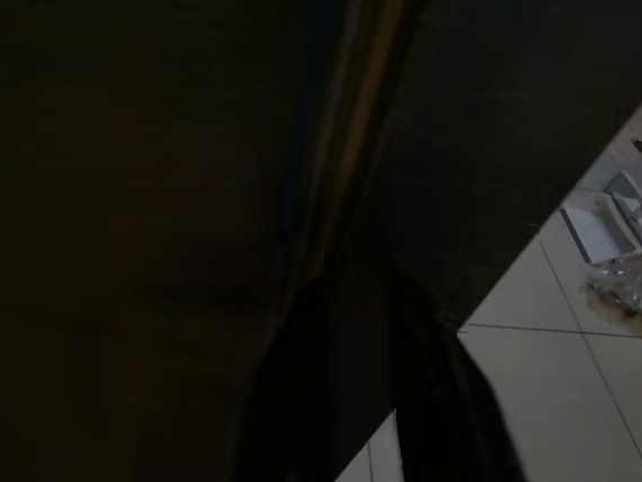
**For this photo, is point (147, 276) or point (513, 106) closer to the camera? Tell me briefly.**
point (513, 106)

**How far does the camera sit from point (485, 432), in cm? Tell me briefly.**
6.3 cm from the camera.

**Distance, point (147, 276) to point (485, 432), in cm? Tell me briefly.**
roughly 7.3 cm

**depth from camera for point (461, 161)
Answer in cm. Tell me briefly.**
8.0 cm from the camera.

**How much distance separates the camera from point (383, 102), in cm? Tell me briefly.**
Estimated at 7.2 cm.

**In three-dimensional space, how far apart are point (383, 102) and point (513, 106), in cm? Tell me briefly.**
Straight line: 2.1 cm.

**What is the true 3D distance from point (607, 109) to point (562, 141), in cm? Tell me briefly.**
Close to 0.8 cm.

